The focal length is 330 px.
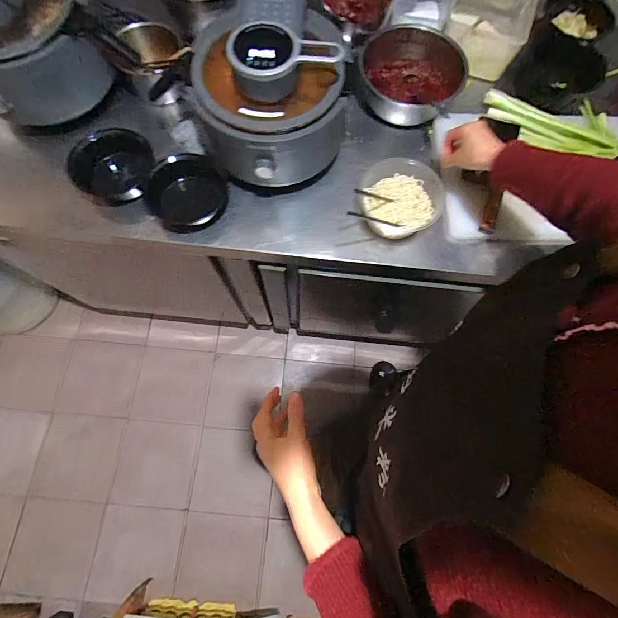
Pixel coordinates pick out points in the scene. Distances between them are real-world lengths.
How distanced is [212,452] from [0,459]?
0.788 metres

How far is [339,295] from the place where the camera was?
1256mm

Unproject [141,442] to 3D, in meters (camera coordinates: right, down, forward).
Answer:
(-0.672, 0.535, 1.332)

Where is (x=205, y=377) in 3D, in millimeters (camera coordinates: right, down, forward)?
(-443, 292, 1417)

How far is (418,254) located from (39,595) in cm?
170.2

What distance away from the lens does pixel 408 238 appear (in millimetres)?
717

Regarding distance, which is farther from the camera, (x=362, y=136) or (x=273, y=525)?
(x=273, y=525)

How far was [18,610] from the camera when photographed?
1152mm

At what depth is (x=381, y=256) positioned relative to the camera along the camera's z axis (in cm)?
71.5

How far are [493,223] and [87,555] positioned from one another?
170.6cm

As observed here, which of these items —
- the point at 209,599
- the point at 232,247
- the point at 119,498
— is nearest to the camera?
the point at 232,247

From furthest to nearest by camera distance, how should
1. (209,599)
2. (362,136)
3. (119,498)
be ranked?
(119,498), (209,599), (362,136)

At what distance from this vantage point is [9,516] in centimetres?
122.3

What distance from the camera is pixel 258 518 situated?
4.225 ft

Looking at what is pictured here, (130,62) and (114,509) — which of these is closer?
(130,62)

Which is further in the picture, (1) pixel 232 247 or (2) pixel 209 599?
(2) pixel 209 599

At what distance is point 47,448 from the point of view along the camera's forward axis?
4.341 feet

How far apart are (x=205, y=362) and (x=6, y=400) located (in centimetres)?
80.3

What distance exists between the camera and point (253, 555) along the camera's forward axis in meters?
1.241

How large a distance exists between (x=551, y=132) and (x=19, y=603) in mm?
2188

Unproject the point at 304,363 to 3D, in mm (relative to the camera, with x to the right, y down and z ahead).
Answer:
(-19, 242, 1474)

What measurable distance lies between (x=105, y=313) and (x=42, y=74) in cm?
106.2

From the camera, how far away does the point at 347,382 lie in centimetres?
146.3
